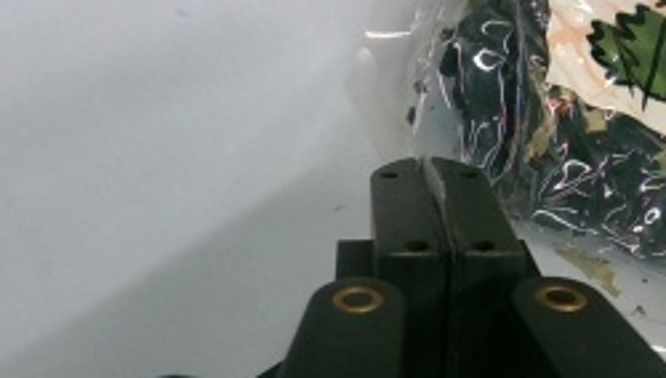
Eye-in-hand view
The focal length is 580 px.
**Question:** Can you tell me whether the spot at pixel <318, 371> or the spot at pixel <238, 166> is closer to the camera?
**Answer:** The spot at pixel <318, 371>

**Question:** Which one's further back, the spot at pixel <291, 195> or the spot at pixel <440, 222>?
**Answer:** The spot at pixel <291, 195>

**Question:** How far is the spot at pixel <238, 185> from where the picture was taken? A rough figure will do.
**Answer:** ~12 cm

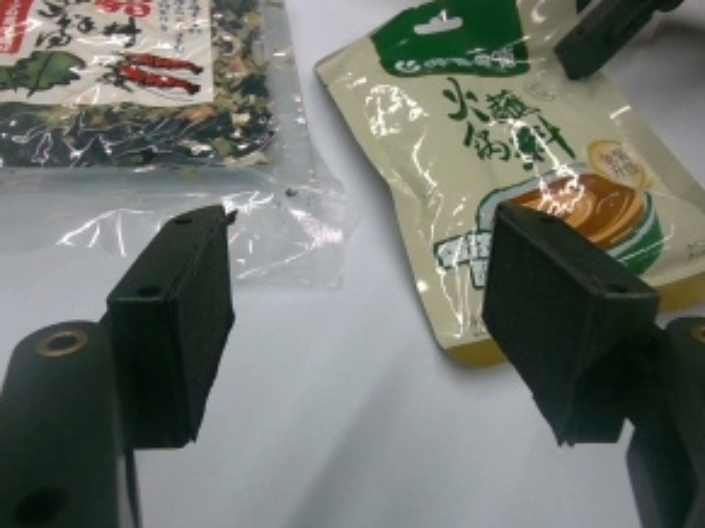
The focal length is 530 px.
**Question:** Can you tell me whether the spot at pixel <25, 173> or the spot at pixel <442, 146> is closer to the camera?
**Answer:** The spot at pixel <25, 173>

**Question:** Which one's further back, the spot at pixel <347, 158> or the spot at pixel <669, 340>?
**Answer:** The spot at pixel <347, 158>

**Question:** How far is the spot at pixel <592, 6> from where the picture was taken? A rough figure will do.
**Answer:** ~26 cm

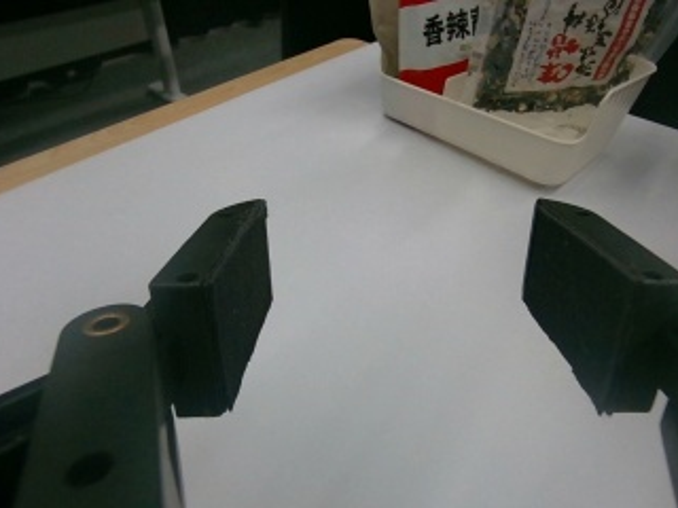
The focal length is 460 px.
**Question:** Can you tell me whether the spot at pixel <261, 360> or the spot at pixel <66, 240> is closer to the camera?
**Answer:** The spot at pixel <261, 360>

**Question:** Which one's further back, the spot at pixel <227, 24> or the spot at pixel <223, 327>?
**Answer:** The spot at pixel <227, 24>

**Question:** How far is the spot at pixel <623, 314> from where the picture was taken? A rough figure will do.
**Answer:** ~7 cm

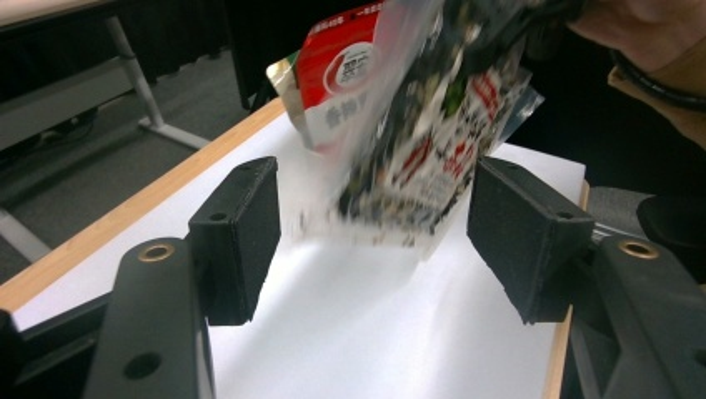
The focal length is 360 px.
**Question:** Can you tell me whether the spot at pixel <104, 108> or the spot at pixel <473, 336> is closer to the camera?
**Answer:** The spot at pixel <473, 336>

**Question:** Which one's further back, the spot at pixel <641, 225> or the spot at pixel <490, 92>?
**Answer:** The spot at pixel <641, 225>

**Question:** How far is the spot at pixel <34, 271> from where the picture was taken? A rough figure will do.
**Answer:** ~44 cm

